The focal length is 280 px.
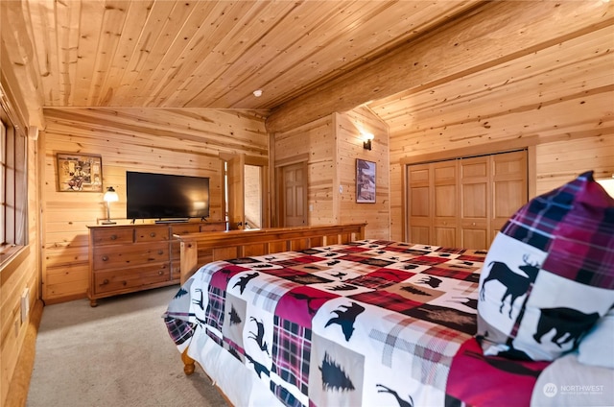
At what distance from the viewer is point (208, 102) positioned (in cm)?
417

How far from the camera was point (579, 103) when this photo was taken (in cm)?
336

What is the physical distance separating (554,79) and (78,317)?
6.17 metres

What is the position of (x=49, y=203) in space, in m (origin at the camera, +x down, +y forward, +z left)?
(-0.01, 3.40, 3.18)

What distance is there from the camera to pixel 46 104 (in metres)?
3.23

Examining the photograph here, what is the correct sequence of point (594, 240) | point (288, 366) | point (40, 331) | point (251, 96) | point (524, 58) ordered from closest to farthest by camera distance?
1. point (594, 240)
2. point (288, 366)
3. point (40, 331)
4. point (524, 58)
5. point (251, 96)

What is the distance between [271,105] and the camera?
4820 mm

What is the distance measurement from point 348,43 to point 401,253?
216cm

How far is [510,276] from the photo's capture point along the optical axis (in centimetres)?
75

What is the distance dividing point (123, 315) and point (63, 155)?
7.11 ft

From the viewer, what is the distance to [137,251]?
3.54 m

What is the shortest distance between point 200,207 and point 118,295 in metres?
1.57

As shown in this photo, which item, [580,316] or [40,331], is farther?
[40,331]

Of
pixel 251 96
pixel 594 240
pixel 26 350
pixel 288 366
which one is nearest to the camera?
pixel 594 240

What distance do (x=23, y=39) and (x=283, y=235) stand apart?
2.12 meters

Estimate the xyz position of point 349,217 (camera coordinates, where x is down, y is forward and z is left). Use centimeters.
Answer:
(22, 436, -68)

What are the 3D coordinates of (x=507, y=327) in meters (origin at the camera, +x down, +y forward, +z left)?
(0.33, 0.73, -0.53)

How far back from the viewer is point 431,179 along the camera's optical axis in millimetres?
4801

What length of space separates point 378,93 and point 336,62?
2.06 feet

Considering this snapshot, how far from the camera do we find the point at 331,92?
3949 mm

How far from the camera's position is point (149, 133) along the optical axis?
411cm

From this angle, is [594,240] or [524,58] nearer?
[594,240]

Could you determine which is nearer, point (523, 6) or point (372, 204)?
point (523, 6)
